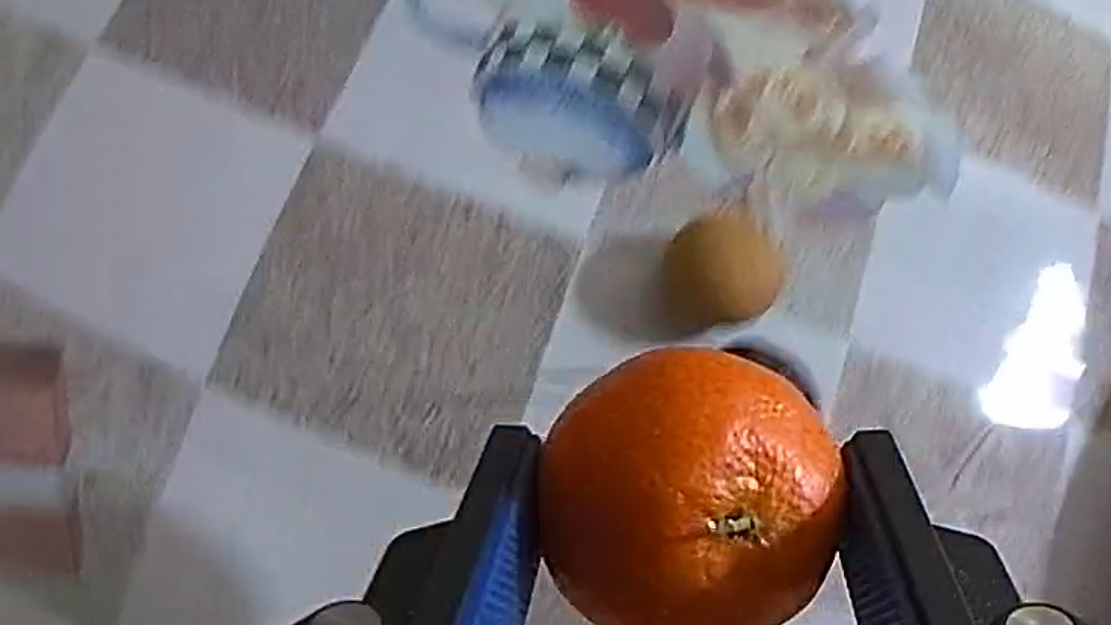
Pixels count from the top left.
Input: In a depth image where larger numbers mean farther from the camera, which would have the larger value, the small yellow fruit at (x=726, y=272) or the orange at (x=693, y=489)?
Output: the small yellow fruit
Input: Would the small yellow fruit at (x=726, y=272) sit on the right once the photo is rotated through 180 degrees?
Output: no
Input: Which way, left or right, is the correct direction to pan the camera to centre the small yellow fruit at (x=726, y=272)?
Output: right
Input: If a background remover erased everything farther away than the nearer of the small yellow fruit at (x=726, y=272) and the orange at (x=693, y=489), would the small yellow fruit at (x=726, y=272) be erased?
Output: yes
Input: Scanning the photo from top to bottom, do you reach the small yellow fruit at (x=726, y=272) before the orange at (x=693, y=489)?
Output: yes
